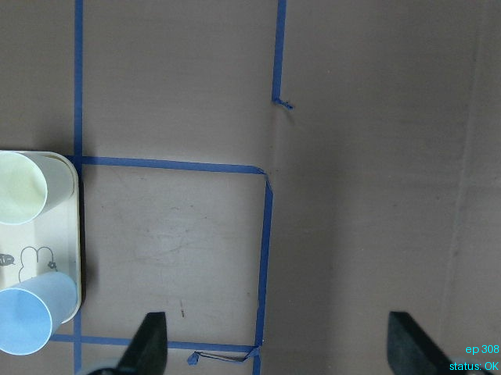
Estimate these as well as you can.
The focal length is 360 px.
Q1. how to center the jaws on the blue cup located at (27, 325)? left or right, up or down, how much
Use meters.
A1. 0.281 metres left, then 0.134 metres down

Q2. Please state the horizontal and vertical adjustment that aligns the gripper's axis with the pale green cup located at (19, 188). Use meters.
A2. 0.305 metres left, then 0.027 metres up

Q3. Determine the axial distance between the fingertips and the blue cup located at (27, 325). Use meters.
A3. about 0.258 metres

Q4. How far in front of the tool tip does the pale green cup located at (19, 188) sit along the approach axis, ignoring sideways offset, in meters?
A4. about 0.298 metres

